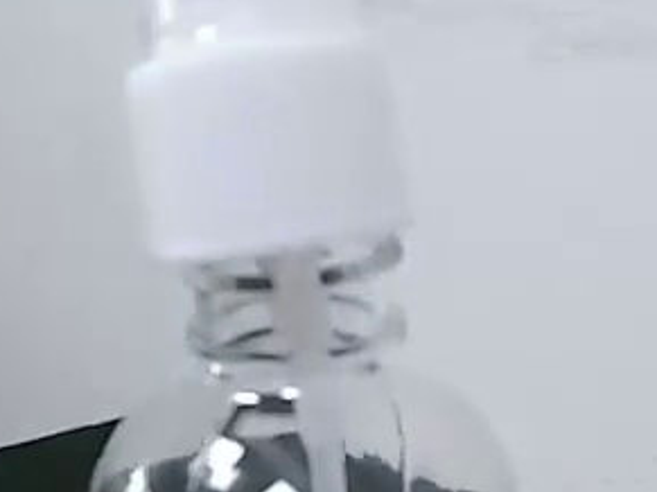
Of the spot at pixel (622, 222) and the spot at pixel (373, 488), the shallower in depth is the spot at pixel (373, 488).
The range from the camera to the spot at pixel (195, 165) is 9.6 cm.
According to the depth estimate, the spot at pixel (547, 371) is 49.7 cm from the camera.
